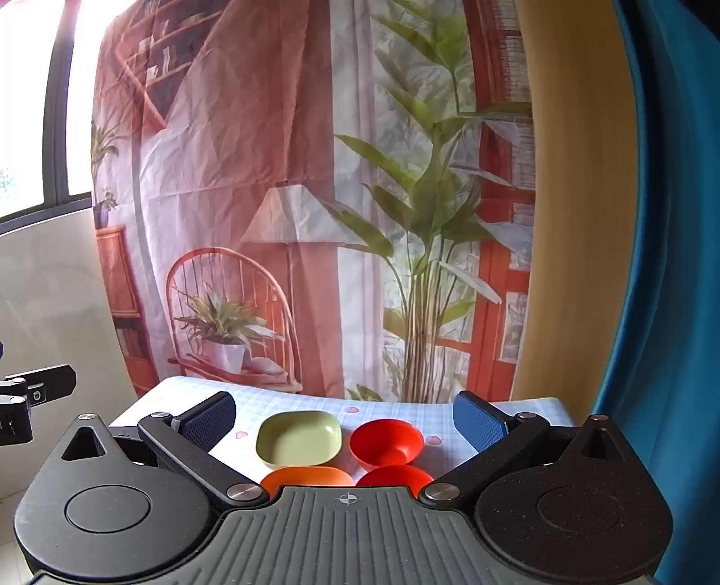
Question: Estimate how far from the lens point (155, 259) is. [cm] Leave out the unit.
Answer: 83.3

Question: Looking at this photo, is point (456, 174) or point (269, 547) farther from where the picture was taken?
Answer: point (456, 174)

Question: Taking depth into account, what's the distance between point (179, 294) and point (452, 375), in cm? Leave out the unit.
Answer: 72.7

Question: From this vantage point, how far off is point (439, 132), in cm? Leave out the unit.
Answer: 53.6

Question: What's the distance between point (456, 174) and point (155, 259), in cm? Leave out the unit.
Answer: 79.6

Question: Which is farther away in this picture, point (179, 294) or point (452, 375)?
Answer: point (179, 294)

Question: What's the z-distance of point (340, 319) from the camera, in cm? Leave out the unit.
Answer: 73.7

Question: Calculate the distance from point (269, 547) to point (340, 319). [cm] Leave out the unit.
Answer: 69.5

